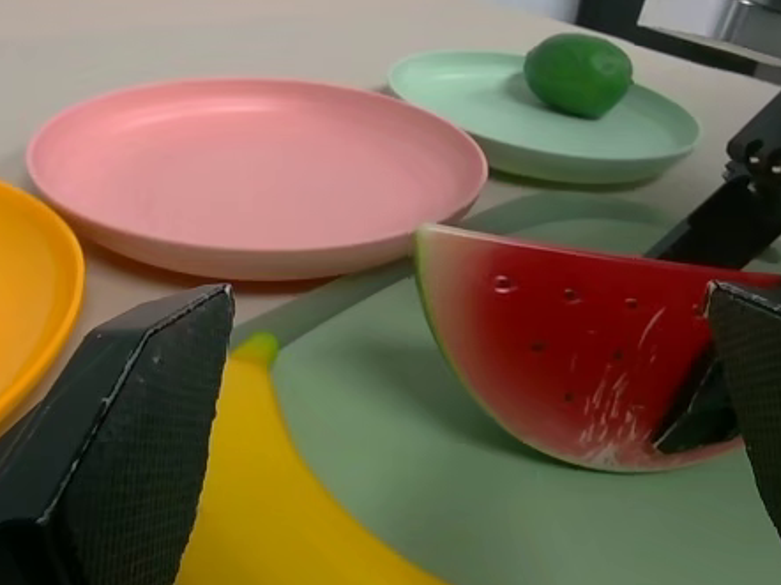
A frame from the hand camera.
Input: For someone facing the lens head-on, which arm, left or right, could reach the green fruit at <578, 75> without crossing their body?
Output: Left
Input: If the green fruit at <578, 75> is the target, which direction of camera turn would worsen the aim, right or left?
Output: Left
